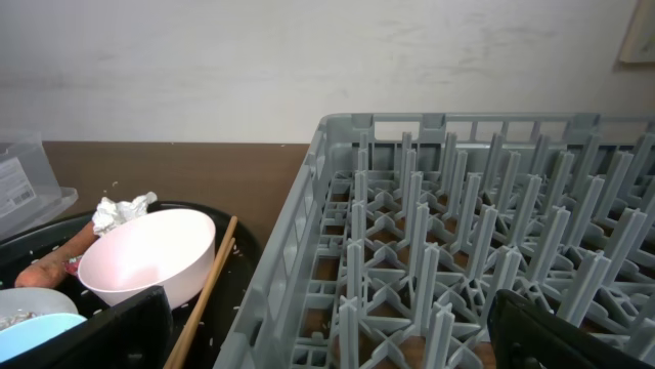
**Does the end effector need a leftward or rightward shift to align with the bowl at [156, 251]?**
Left

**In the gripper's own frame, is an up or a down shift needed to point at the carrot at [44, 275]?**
Down

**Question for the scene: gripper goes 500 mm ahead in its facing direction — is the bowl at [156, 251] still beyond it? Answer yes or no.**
No

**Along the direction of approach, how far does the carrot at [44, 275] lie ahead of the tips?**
0.182 m

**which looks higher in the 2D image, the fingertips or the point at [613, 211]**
The point at [613, 211]

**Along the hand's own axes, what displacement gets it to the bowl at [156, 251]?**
Left 0.184 m, then down 0.145 m, then forward 0.222 m

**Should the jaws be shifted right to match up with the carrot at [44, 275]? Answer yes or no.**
No

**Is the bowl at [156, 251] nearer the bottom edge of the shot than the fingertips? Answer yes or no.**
No

